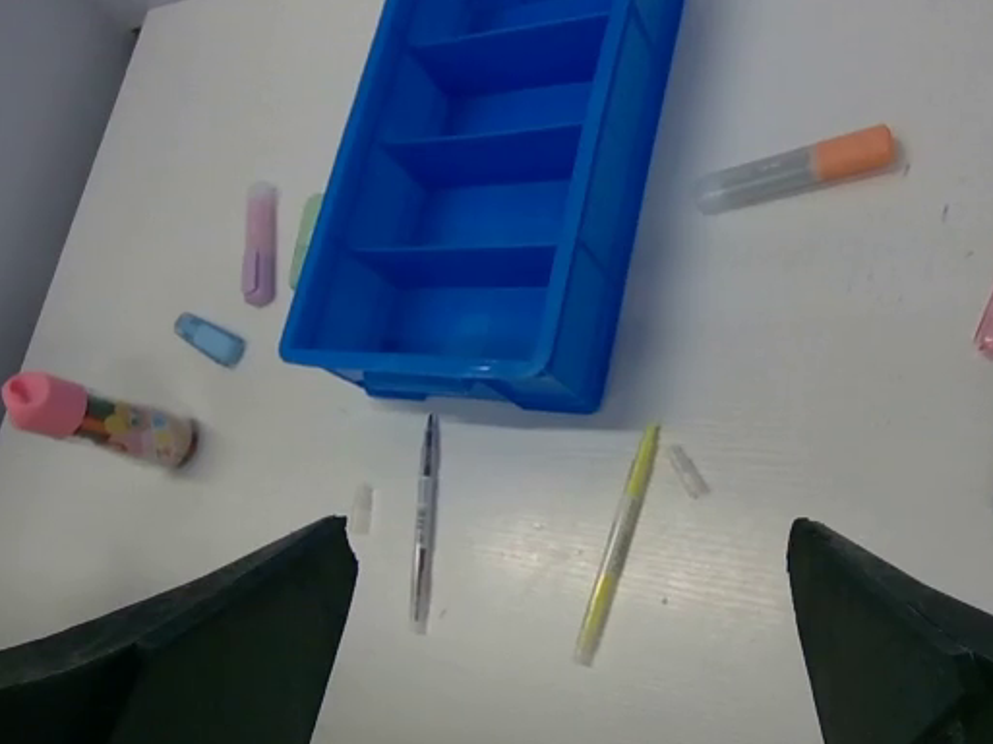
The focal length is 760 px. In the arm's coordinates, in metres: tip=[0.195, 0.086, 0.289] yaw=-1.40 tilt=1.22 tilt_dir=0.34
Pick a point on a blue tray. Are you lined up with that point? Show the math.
Blue tray: pixel (467, 272)
Going straight down, the gripper lands at: (811, 630)
Offset right in the image ≈ -0.200 m
Offset up in the image ≈ 0.235 m
Image right, in the arm's axes = (cos(yaw), sin(yaw)) = (cos(-1.40), sin(-1.40)) = (0.170, -0.985)
Image up, in the arm's axes = (-sin(yaw), cos(yaw)) = (0.985, 0.170)
Move = offset right * image right + offset up * image up = -0.200 * (0.170, -0.985) + 0.235 * (0.985, 0.170) = (0.197, 0.237) m
Goal = tip + move = (0.195, 0.086) + (0.197, 0.237) = (0.392, 0.323) m
Length of the move = sqrt(0.197^2 + 0.237^2) = 0.308 m
Lined up (within 0.02 m)? 0.308 >= 0.02, so no
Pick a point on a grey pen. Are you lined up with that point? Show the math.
Grey pen: pixel (428, 479)
Going straight down, the gripper lands at: (811, 630)
Offset right in the image ≈ -0.239 m
Offset up in the image ≈ 0.103 m
Image right, in the arm's axes = (cos(yaw), sin(yaw)) = (cos(-1.40), sin(-1.40)) = (0.170, -0.985)
Image up, in the arm's axes = (-sin(yaw), cos(yaw)) = (0.985, 0.170)
Move = offset right * image right + offset up * image up = -0.239 * (0.170, -0.985) + 0.103 * (0.985, 0.170) = (0.061, 0.253) m
Goal = tip + move = (0.195, 0.086) + (0.061, 0.253) = (0.256, 0.339) m
Length of the move = sqrt(0.061^2 + 0.253^2) = 0.260 m
Lined up (within 0.02 m)? 0.260 >= 0.02, so no
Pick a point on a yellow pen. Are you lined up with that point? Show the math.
Yellow pen: pixel (639, 479)
Going straight down, the gripper lands at: (811, 630)
Offset right in the image ≈ -0.091 m
Offset up in the image ≈ 0.089 m
Image right, in the arm's axes = (cos(yaw), sin(yaw)) = (cos(-1.40), sin(-1.40)) = (0.170, -0.985)
Image up, in the arm's axes = (-sin(yaw), cos(yaw)) = (0.985, 0.170)
Move = offset right * image right + offset up * image up = -0.091 * (0.170, -0.985) + 0.089 * (0.985, 0.170) = (0.072, 0.105) m
Goal = tip + move = (0.195, 0.086) + (0.072, 0.105) = (0.267, 0.191) m
Length of the move = sqrt(0.072^2 + 0.105^2) = 0.127 m
Lined up (within 0.02 m)? 0.127 >= 0.02, so no
